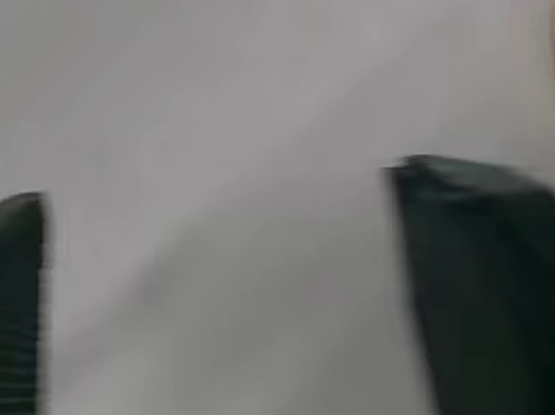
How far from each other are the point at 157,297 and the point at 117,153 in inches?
1.56

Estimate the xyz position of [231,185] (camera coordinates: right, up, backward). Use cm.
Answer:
(-1.0, 0.5, -17.7)

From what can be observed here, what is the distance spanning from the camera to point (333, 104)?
19.0cm

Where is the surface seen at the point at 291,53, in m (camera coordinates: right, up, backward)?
(0.003, 0.036, -0.197)

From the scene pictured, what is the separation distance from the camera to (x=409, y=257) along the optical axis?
10.3 centimetres

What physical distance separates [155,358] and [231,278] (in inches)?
0.88

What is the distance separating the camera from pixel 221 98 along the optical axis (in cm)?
19.1

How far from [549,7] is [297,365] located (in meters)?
0.114

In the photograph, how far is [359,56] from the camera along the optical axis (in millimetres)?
197

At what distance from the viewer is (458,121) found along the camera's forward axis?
0.624ft

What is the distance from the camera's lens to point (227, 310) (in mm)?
156

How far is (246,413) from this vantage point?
0.461ft

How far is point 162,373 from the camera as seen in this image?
146mm

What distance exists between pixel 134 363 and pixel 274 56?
84 millimetres

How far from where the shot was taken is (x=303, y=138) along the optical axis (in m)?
0.185

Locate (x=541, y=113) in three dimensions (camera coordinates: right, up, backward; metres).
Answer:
(0.058, 0.021, -0.193)
